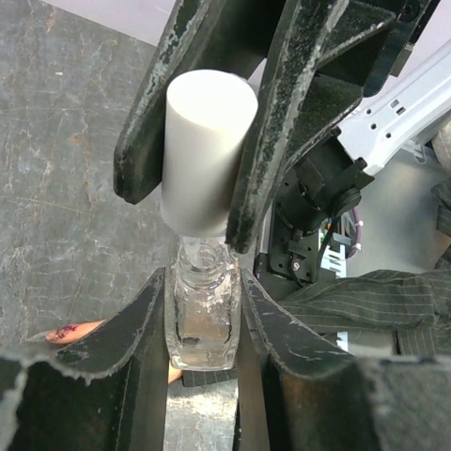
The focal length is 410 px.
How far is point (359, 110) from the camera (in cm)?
44.5
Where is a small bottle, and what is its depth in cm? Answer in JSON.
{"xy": [201, 284], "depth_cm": 11.1}
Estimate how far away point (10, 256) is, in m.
0.423
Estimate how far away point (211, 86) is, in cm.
6.9
